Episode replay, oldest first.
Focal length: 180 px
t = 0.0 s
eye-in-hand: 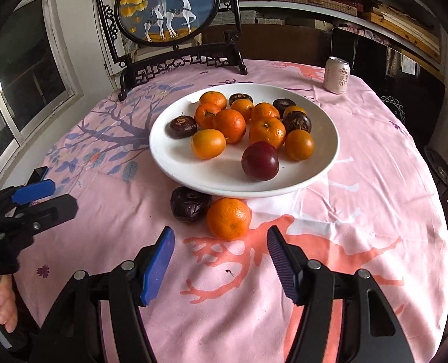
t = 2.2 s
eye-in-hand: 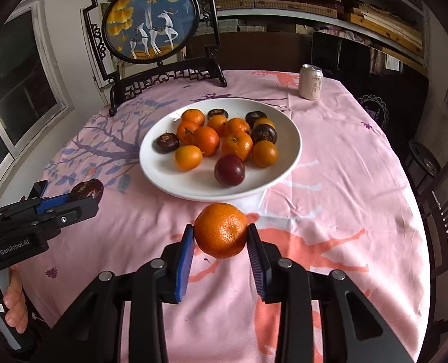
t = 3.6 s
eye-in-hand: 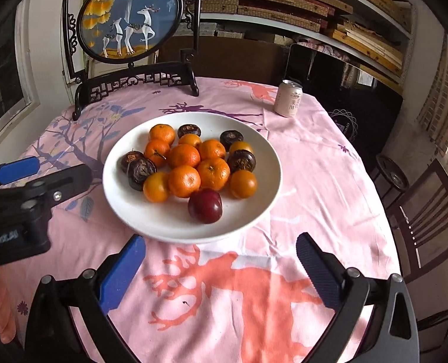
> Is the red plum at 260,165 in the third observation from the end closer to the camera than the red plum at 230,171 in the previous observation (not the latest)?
Yep.
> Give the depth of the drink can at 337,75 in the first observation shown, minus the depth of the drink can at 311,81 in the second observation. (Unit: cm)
-5.9 centimetres.
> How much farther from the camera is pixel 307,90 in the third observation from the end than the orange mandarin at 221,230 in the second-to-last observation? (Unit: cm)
23.9 centimetres.
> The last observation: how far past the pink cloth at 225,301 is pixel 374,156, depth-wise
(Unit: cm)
92.7 centimetres.
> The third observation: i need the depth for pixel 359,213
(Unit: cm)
23.9 centimetres.
